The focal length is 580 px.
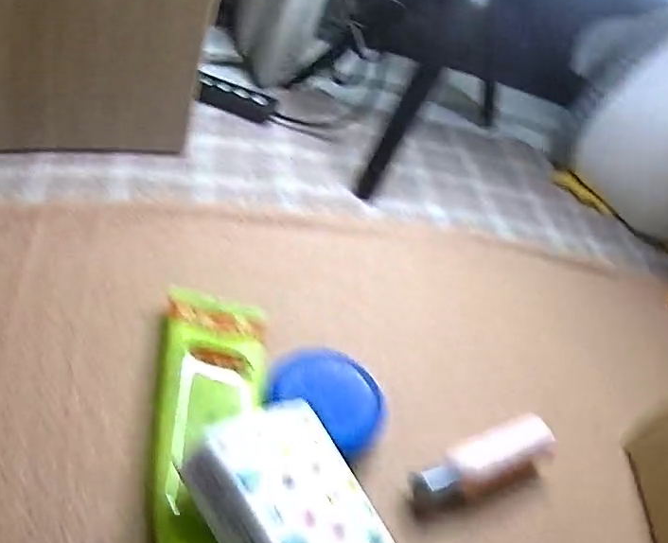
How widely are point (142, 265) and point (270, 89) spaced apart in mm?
202

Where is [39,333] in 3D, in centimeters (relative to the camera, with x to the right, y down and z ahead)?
(-12.9, 2.0, 23.3)

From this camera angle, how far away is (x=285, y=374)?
0.24 metres

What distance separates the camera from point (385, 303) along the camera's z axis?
0.30 m

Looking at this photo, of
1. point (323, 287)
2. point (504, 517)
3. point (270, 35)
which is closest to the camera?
point (504, 517)

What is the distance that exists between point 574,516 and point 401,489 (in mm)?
89

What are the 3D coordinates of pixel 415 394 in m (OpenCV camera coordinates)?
(0.038, 0.056, 0.263)

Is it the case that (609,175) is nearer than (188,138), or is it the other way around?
(188,138)

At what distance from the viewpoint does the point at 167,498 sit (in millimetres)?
181

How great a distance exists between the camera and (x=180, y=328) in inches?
9.39

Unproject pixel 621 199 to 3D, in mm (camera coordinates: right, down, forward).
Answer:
(228, -70, 435)

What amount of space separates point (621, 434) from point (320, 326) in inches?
6.85

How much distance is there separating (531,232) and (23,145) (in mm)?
336

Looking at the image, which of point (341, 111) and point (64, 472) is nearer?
point (64, 472)

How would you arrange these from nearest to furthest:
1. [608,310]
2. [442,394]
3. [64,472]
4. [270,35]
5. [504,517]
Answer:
[64,472], [504,517], [442,394], [608,310], [270,35]

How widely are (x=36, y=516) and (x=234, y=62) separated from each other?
1.157ft

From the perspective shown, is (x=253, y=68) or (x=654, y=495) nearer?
(x=654, y=495)

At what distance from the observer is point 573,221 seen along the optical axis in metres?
0.43

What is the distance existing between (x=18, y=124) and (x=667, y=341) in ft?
1.45

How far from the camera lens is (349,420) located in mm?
228

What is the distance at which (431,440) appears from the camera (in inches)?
9.74

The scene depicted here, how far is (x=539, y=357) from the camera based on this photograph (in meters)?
0.30

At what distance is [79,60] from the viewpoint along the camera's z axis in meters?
0.29
